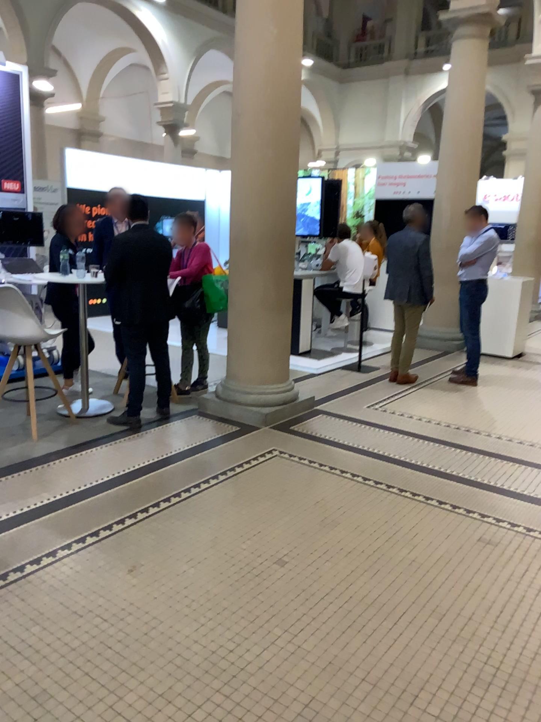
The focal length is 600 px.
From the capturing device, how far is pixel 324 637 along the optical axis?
226 cm

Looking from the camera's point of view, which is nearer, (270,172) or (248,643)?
(248,643)

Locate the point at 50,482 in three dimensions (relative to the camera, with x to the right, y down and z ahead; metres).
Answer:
(-1.29, 0.72, 3.49)

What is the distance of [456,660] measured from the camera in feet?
7.13

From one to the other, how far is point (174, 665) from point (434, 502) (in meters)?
1.87

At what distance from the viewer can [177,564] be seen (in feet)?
8.84

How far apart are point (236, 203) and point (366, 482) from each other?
231cm

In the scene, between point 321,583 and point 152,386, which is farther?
point 152,386

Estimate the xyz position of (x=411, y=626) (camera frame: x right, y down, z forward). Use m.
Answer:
(0.55, 1.05, 2.35)

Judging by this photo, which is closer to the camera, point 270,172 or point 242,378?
point 270,172

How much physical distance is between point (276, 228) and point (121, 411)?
6.15 feet

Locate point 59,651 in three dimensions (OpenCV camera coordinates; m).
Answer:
(-0.76, 1.05, 2.14)

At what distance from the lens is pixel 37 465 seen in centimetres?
374

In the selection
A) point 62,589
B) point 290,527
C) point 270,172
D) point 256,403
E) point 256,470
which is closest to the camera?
point 62,589

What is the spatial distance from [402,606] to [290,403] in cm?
256

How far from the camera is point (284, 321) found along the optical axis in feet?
15.8

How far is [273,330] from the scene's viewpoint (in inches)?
187

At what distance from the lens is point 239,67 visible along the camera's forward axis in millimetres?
4387

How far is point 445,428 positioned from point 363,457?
969 mm

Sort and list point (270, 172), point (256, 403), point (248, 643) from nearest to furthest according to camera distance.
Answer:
1. point (248, 643)
2. point (270, 172)
3. point (256, 403)

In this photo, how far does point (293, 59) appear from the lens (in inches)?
172

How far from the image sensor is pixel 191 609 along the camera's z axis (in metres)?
2.39

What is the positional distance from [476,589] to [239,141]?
344 cm
